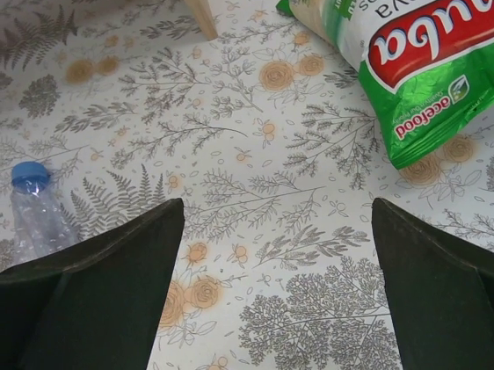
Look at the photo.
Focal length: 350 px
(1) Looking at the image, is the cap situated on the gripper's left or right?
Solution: Left.
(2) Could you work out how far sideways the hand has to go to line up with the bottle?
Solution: 26.0 cm left.
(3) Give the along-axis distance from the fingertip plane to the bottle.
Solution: Approximately 10.1 cm.
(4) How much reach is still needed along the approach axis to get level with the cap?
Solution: Approximately 15.2 cm.
